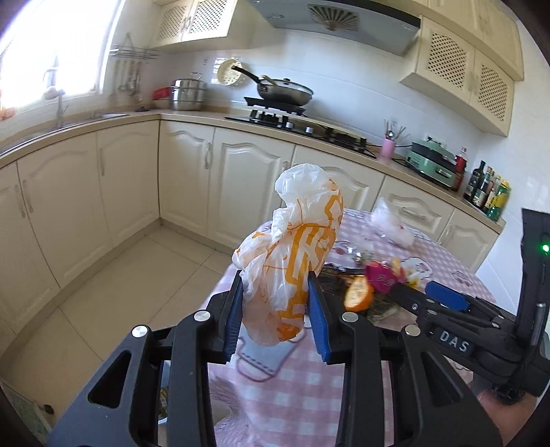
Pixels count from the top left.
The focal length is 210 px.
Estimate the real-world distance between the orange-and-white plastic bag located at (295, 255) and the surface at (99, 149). I'd say 1057 mm.
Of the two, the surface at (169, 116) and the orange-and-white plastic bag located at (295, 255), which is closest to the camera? The orange-and-white plastic bag located at (295, 255) is closest.
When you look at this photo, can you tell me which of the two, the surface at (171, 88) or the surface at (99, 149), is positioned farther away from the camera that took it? The surface at (171, 88) is deeper.
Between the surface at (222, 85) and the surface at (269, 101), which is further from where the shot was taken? Farther: the surface at (222, 85)
